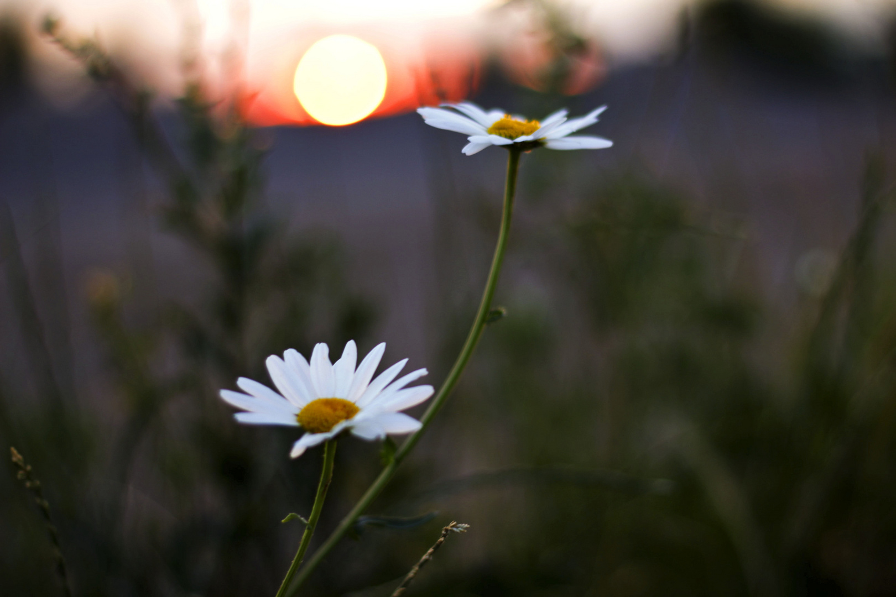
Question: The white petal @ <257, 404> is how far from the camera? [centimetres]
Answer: about 18.8 cm

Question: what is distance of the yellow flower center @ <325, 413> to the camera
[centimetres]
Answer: about 18.8 cm

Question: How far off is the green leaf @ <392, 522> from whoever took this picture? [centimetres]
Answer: about 20.6 cm

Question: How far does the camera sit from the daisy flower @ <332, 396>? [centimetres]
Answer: about 19.8 cm

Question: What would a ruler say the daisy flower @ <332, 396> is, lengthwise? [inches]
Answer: about 1.9 in

